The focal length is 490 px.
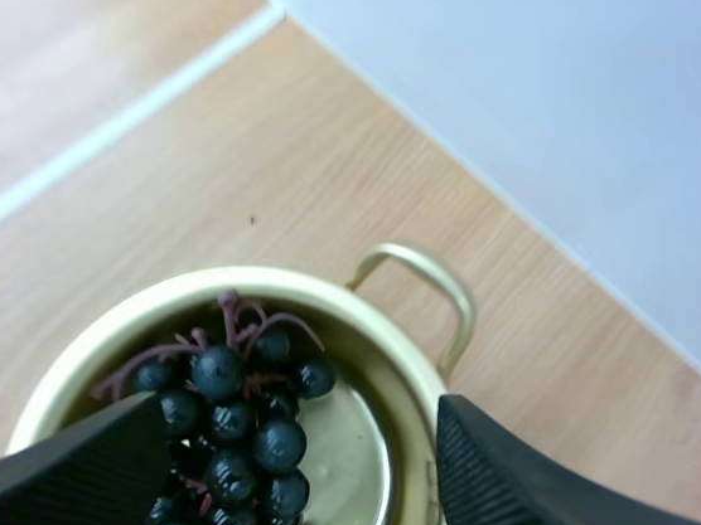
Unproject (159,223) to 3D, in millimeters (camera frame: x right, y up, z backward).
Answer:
(-110, 22, -282)

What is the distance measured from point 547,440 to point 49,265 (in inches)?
11.20

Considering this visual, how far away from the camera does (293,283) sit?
19.7 cm

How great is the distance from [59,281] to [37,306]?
17 mm

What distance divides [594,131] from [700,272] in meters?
0.081

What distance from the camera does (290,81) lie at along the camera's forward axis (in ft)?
1.053

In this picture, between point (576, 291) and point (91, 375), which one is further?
point (576, 291)

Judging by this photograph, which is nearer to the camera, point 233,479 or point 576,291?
point 233,479

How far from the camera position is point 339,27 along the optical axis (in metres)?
0.306

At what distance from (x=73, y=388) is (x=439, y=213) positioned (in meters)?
0.206

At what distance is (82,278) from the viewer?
10.58 inches

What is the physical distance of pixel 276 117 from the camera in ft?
1.019

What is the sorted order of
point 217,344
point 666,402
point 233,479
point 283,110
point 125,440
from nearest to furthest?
point 125,440, point 233,479, point 217,344, point 666,402, point 283,110

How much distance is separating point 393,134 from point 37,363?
0.239 metres

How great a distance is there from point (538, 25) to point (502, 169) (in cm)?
9.1

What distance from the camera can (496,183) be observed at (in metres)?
0.293

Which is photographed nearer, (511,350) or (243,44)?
(511,350)

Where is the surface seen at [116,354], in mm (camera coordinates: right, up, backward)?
(-90, -36, -188)

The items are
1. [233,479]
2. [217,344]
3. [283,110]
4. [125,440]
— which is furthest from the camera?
[283,110]

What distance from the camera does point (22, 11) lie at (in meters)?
0.334

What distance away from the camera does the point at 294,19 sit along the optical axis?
1.112 ft

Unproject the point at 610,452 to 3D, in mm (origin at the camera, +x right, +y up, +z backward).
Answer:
(134, -98, -245)

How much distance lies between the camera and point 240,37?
1.092 ft
